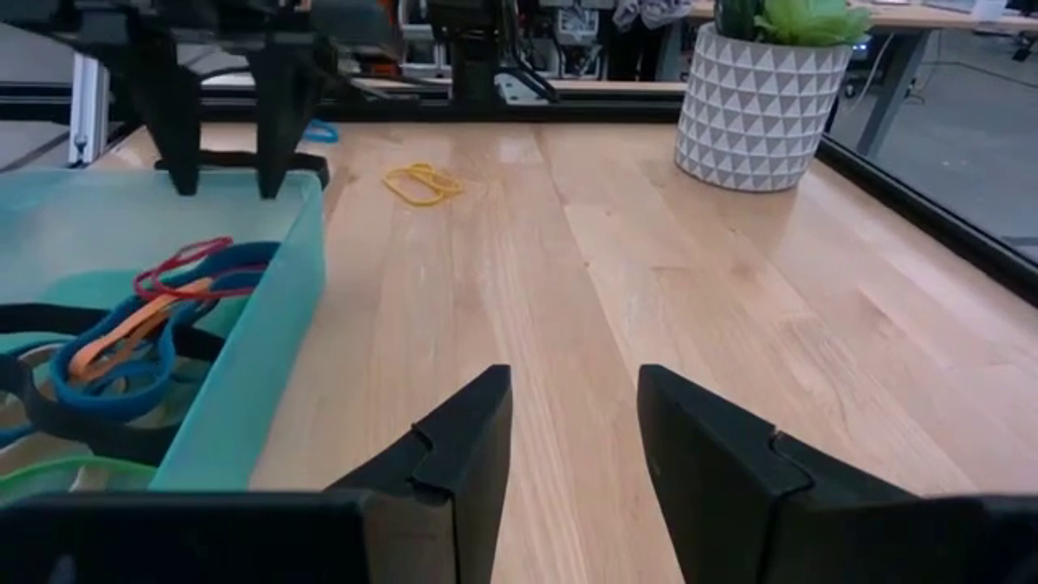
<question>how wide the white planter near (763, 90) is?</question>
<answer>Somewhere near 120 millimetres.</answer>
